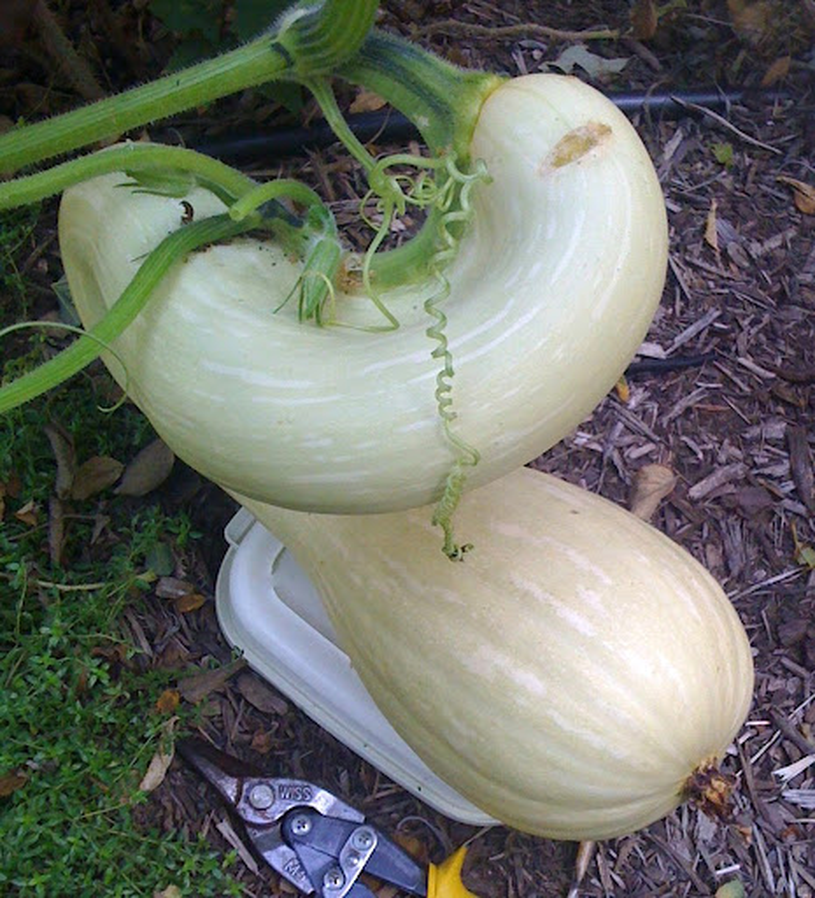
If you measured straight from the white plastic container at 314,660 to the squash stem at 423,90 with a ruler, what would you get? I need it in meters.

0.30 m

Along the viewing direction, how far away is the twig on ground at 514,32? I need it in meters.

0.96 m

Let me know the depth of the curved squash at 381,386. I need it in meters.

0.59 m

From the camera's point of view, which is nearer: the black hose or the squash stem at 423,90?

the squash stem

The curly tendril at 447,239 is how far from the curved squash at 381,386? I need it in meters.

0.07 m

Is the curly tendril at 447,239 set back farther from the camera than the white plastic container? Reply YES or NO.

NO

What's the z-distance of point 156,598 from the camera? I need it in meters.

0.83 m

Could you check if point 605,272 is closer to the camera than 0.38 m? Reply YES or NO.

NO

